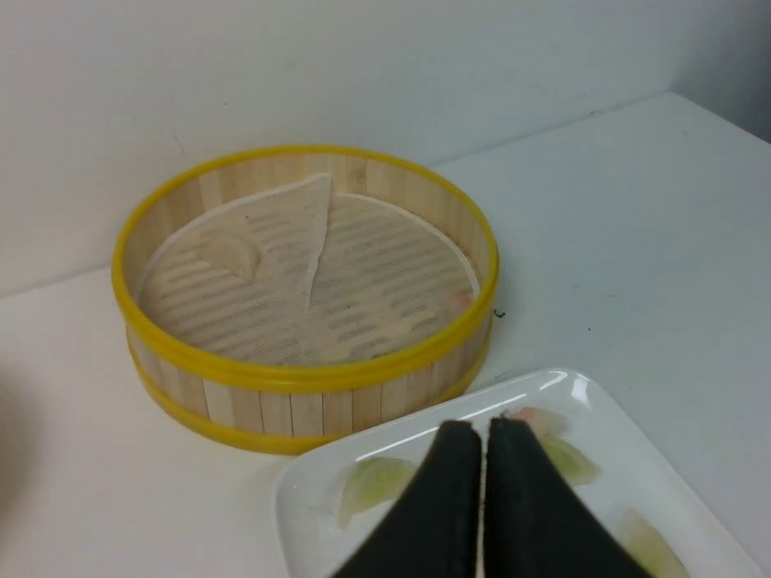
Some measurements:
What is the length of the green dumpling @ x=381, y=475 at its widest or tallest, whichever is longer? close to 4.7 cm
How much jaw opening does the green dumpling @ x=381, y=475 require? I'd put it at 2.7 cm.
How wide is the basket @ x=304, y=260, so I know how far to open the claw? It measures about 25.4 cm.
